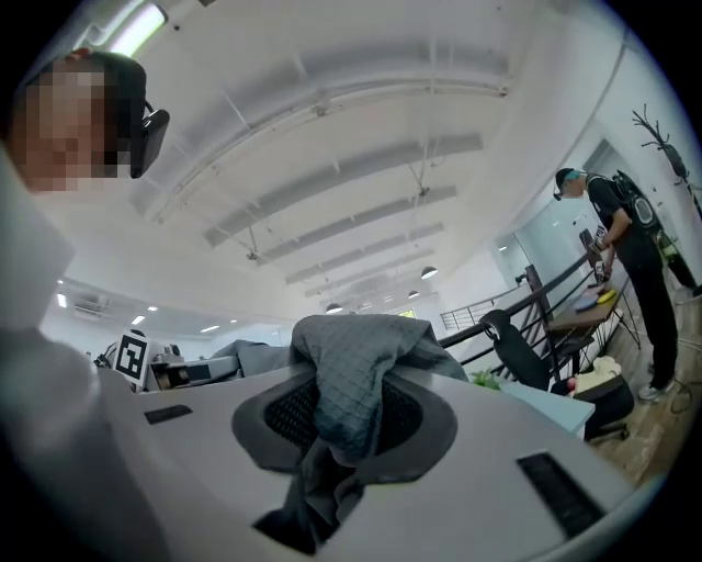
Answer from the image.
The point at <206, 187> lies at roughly 179.5 cm from the camera.
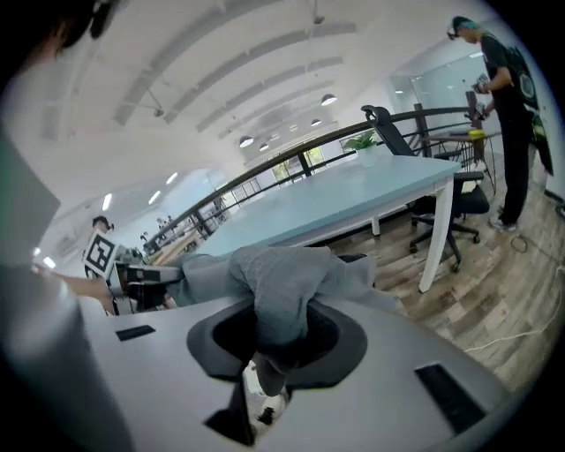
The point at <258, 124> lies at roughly 517.1 cm from the camera.
